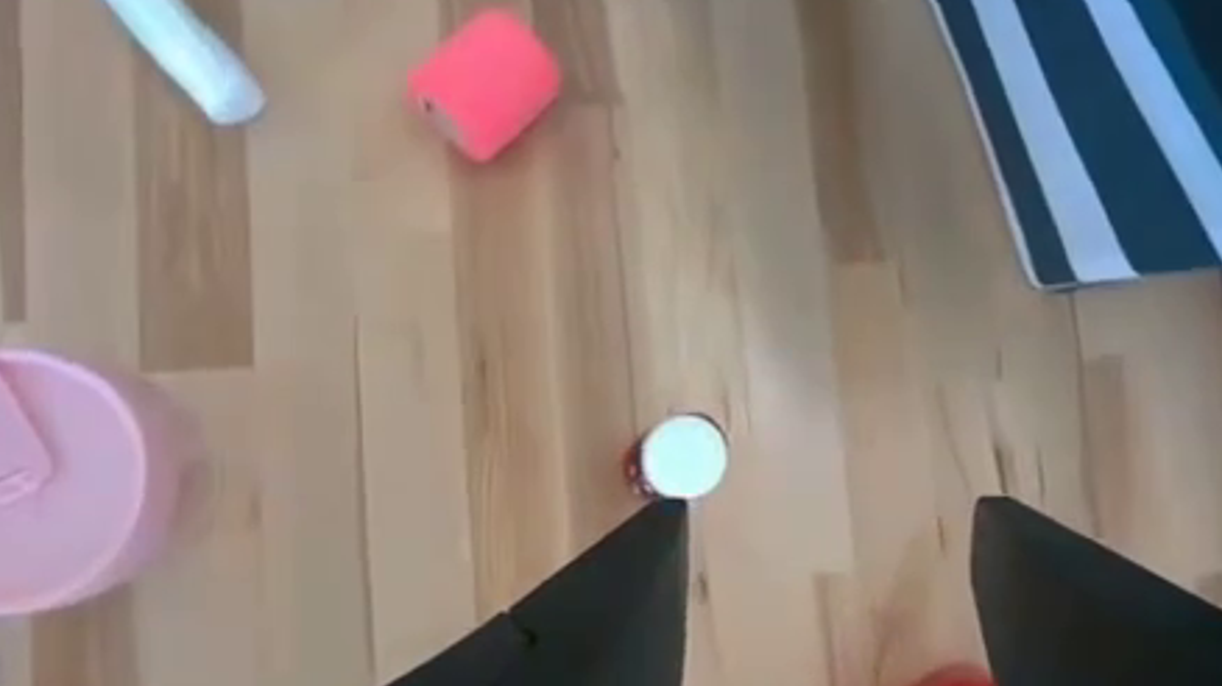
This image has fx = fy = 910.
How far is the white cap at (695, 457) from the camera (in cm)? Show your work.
Actual size: about 3.0 cm
Endpoints: (640, 457), (726, 457)
Apparent size = 726 - 640 = 86 px
Distance from the camera = focal length * actual size / apparent size = 910 * 3.0 / 86 = 31.7 cm
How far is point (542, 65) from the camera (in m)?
0.395
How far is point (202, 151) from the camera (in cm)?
39.5
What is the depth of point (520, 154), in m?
0.419
